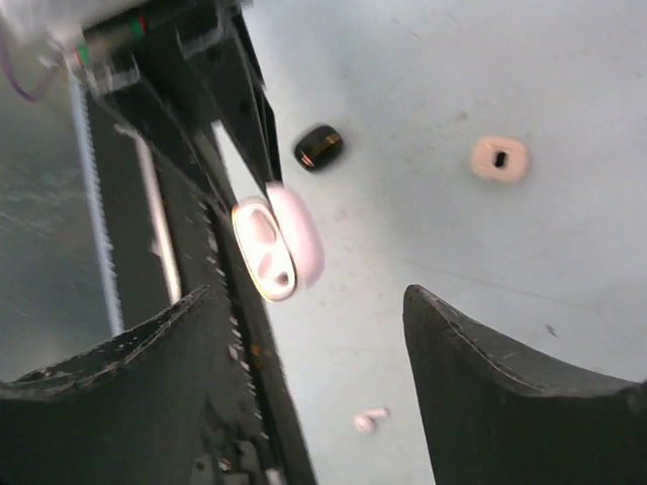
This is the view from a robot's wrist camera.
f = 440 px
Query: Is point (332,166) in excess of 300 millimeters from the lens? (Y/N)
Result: Y
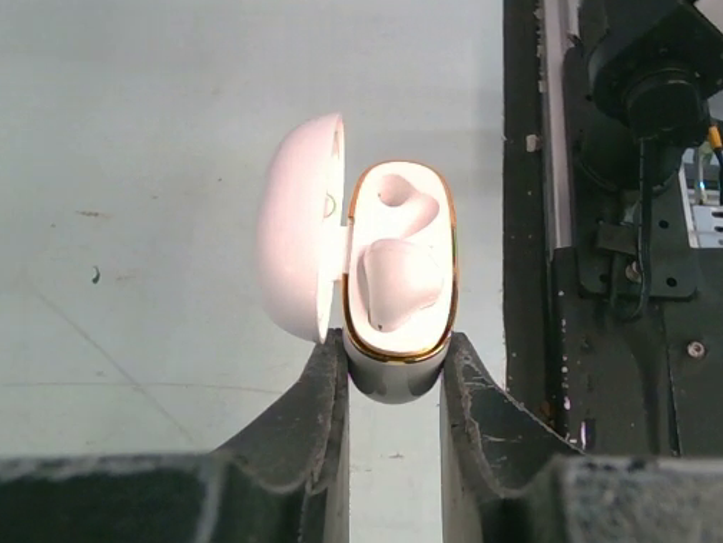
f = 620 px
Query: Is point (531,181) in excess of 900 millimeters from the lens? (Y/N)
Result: N
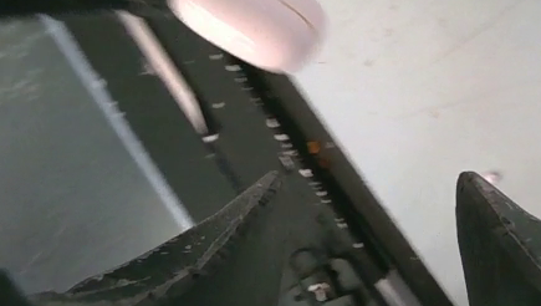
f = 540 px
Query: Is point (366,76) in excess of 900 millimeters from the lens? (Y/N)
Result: N
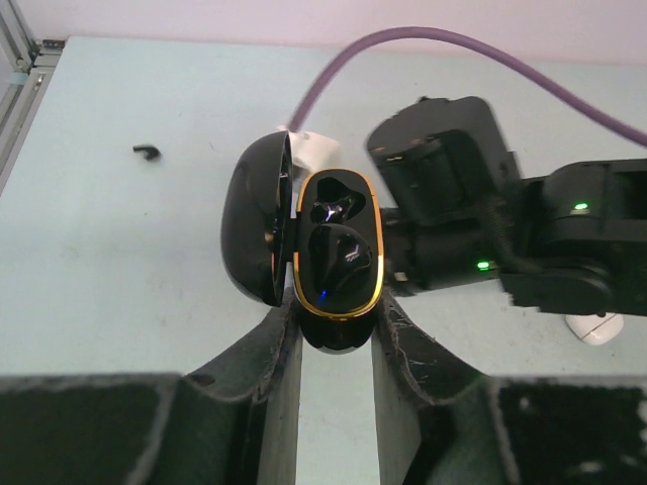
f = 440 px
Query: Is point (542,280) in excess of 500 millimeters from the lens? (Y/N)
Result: N
